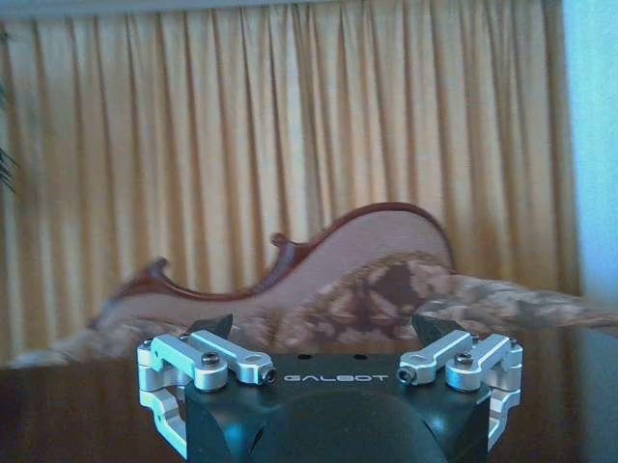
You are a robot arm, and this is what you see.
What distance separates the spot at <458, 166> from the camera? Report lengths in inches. Its depth is about 91 in.
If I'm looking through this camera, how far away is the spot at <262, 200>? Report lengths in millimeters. 2262 mm.
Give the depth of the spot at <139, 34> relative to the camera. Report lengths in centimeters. Somewhere near 225 cm.
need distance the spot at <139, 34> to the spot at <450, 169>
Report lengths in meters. About 2.06 m.
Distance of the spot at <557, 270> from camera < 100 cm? no
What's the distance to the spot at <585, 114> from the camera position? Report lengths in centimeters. I'd say 182 cm.
